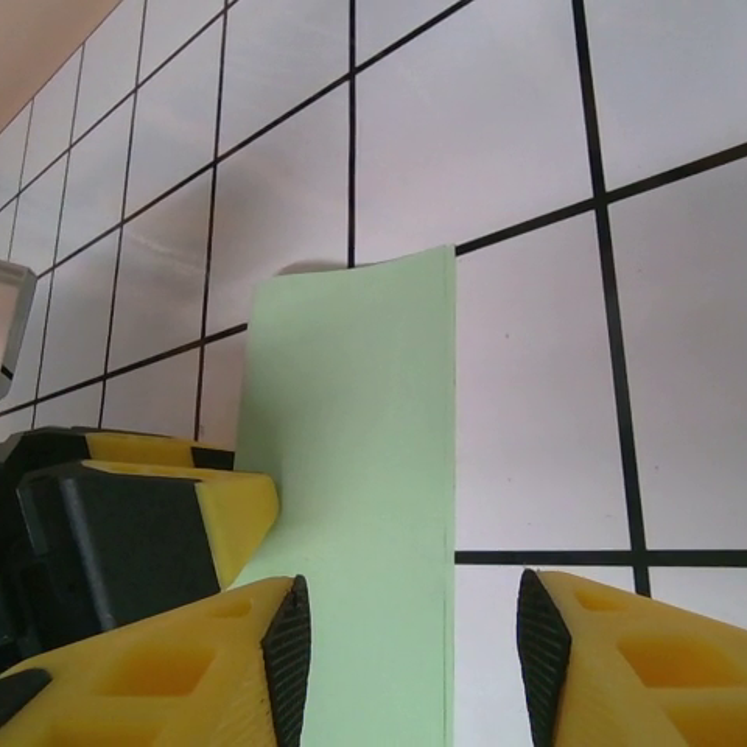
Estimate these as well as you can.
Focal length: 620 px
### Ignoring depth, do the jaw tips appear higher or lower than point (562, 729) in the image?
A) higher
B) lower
A)

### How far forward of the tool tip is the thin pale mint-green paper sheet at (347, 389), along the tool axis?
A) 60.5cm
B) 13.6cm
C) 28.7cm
B)

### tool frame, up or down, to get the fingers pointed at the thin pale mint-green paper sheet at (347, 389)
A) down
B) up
A)

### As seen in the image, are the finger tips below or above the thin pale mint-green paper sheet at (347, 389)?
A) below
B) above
A)

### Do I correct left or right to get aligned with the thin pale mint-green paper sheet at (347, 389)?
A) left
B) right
A)

